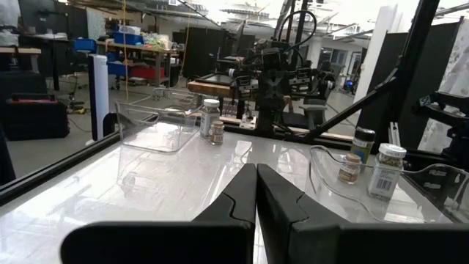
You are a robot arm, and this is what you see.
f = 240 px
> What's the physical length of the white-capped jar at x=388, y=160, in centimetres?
11.1 cm
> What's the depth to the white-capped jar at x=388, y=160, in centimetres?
46.1 cm
